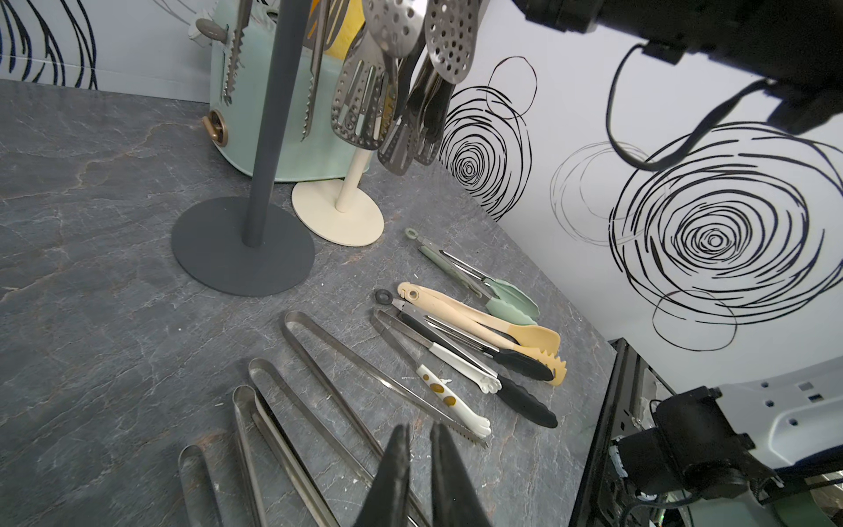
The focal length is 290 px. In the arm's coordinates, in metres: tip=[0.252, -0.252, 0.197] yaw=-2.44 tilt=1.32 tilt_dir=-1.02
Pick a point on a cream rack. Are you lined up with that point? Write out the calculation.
Cream rack: pixel (338, 219)
Going straight down, the gripper lands at: (288, 523)
Gap right in the picture ≈ -0.029 m, ignoring height (the point only appears right of the landing spot because of the viewpoint)
Gap up in the picture ≈ 0.322 m
Picture right, in the arm's axes = (cos(yaw), sin(yaw)) = (cos(-2.44), sin(-2.44)) = (-0.764, -0.645)
Picture up, in the arm's axes = (-sin(yaw), cos(yaw)) = (0.645, -0.764)
Move = gap right * picture right + gap up * picture up = -0.029 * (-0.764, -0.645) + 0.322 * (0.645, -0.764) = (0.230, -0.227) m
Target = tip + move = (0.252, -0.252) + (0.230, -0.227) = (0.482, -0.479) m
Distance to move = sqrt(0.230^2 + (-0.227)^2) = 0.323 m
Lined up (within 0.02 m)? 0.323 >= 0.02, so no
